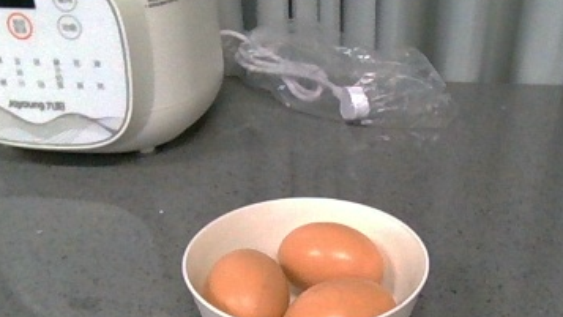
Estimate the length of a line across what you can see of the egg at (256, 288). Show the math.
Physical span: about 4.1 cm
Edges: (213, 267), (287, 303)
Apparent span = sqrt((287 - 213)^2 + (303 - 267)^2) = 82 px
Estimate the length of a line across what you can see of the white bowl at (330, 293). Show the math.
Physical span: about 10.9 cm
Edges: (191, 293), (418, 293)
Apparent span = 418 - 191 = 227 px
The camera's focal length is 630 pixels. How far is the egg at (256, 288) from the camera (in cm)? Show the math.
Distance from the camera = focal length * physical span / apparent span = 630 * 4.1 / 82 = 31.5 cm
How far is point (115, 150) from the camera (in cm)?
49.7
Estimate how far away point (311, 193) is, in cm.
46.8
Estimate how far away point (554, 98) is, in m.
0.67
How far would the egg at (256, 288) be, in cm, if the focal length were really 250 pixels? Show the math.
Distance from the camera = focal length * physical span / apparent span = 250 * 4.1 / 82 = 12.5 cm
